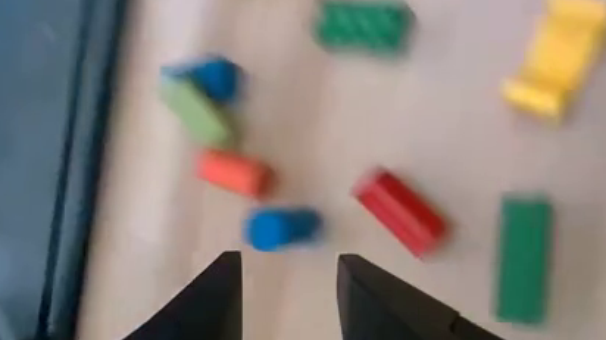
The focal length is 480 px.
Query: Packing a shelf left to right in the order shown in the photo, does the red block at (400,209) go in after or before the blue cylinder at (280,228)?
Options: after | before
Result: after
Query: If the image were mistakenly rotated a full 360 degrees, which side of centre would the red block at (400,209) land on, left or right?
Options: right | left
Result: right
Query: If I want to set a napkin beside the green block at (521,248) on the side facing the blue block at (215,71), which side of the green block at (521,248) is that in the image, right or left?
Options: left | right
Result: left
